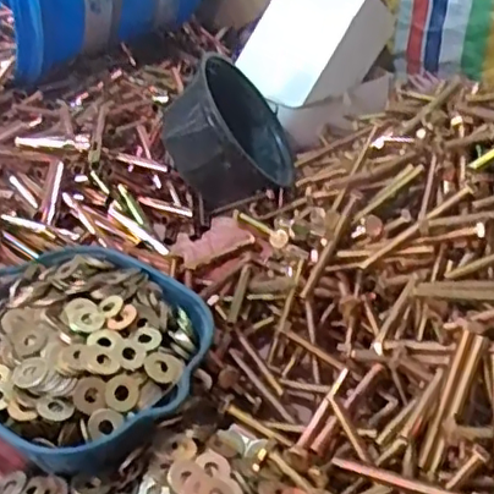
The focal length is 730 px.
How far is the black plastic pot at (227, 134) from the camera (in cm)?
82.0
